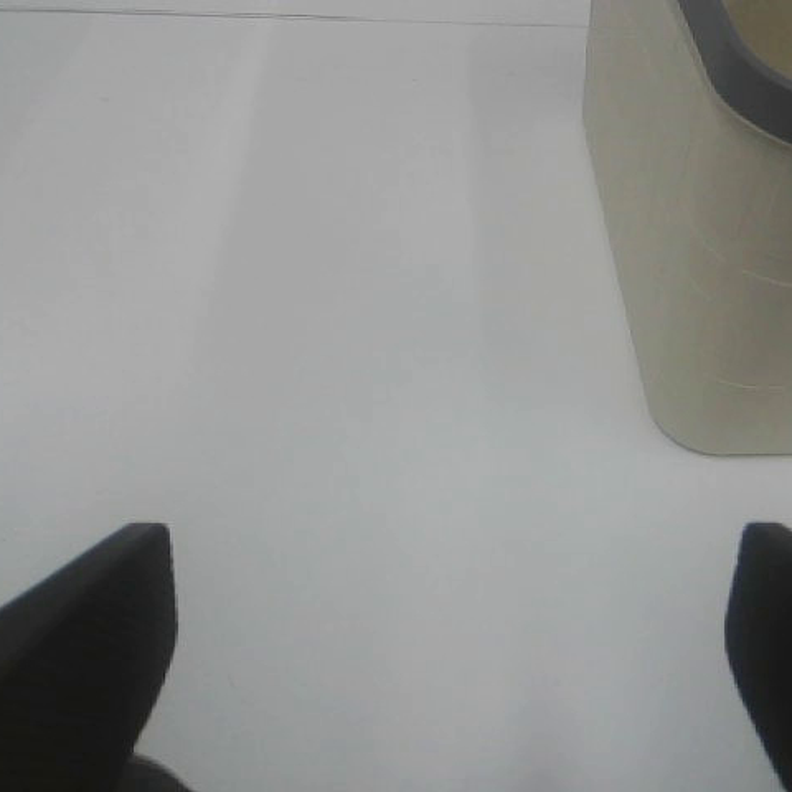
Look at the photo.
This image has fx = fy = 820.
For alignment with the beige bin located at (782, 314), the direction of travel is right.
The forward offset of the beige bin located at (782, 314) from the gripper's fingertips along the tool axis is 202mm.
